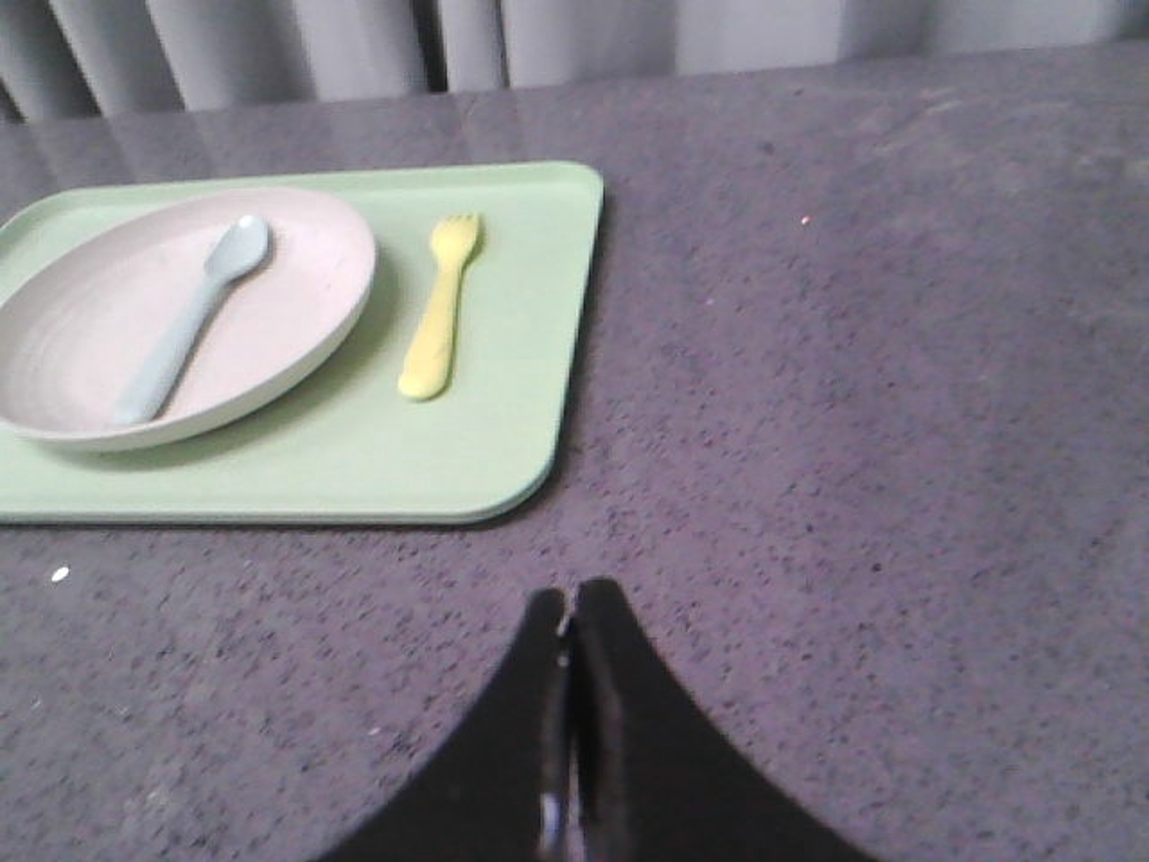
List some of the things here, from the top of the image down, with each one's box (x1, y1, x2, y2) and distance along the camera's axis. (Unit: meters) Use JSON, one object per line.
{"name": "green tray", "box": [0, 162, 603, 523], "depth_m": 0.384}
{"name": "pink plate", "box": [0, 187, 377, 451], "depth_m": 0.471}
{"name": "yellow spoon", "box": [399, 216, 481, 400], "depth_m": 0.485}
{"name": "light blue spoon", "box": [113, 216, 271, 426], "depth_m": 0.499}

